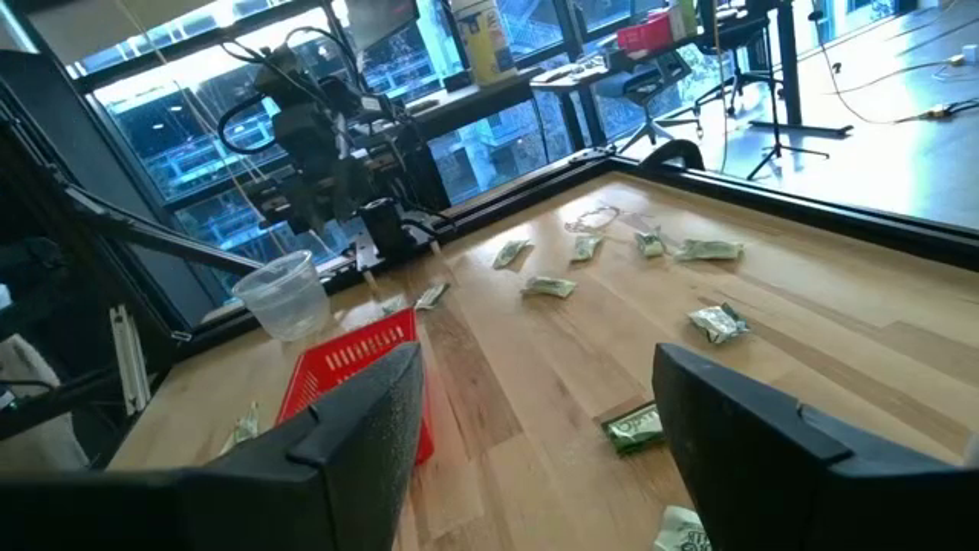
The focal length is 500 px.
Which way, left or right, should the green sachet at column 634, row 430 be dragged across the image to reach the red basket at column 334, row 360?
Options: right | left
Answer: left
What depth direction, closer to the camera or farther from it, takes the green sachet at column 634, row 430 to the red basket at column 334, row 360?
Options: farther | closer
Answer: farther
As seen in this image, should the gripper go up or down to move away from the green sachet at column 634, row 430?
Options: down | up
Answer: up
